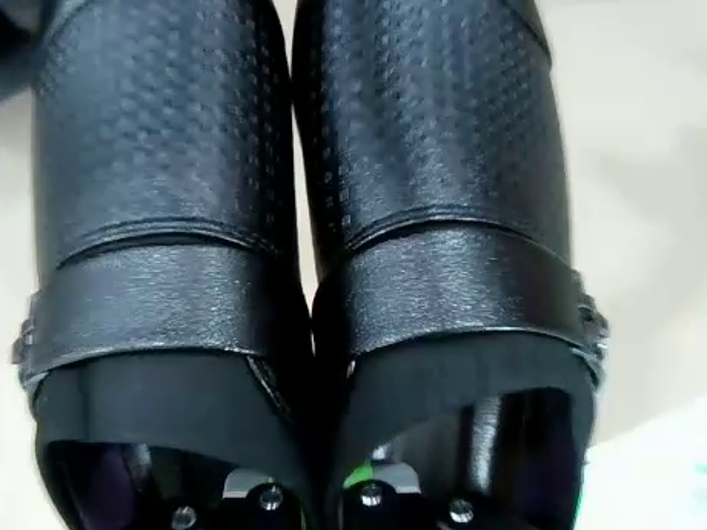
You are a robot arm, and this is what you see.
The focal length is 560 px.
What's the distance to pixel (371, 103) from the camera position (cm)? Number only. 12.6
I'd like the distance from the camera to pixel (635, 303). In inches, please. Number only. 15.5
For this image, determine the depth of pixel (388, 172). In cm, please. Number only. 12.2
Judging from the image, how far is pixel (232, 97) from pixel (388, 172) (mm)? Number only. 41
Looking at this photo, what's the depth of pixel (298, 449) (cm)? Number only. 10.4
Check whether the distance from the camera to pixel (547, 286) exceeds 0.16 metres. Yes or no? no
